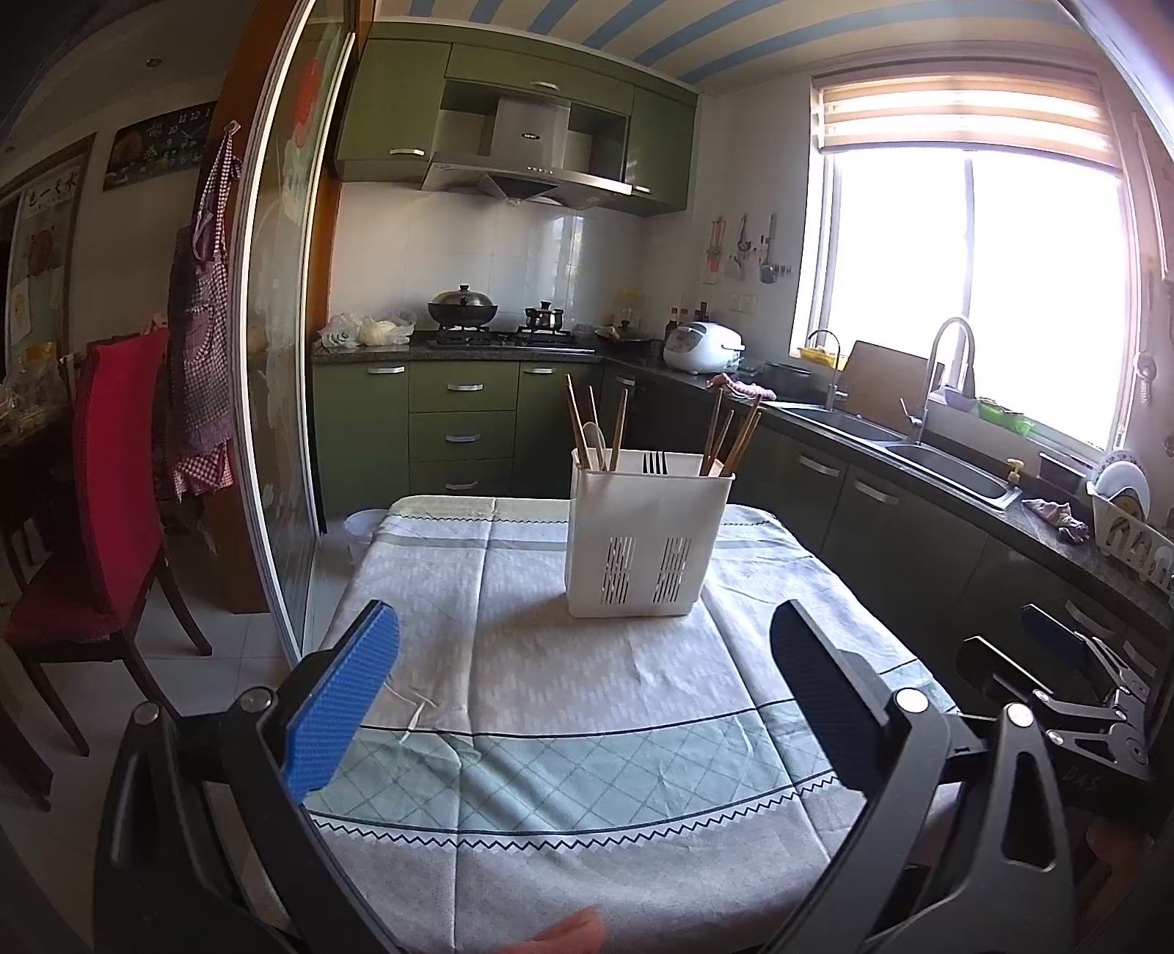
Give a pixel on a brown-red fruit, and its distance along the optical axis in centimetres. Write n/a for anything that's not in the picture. n/a
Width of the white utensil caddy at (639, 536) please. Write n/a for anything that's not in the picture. 14.0 centimeters or so.
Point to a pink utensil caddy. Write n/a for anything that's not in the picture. n/a
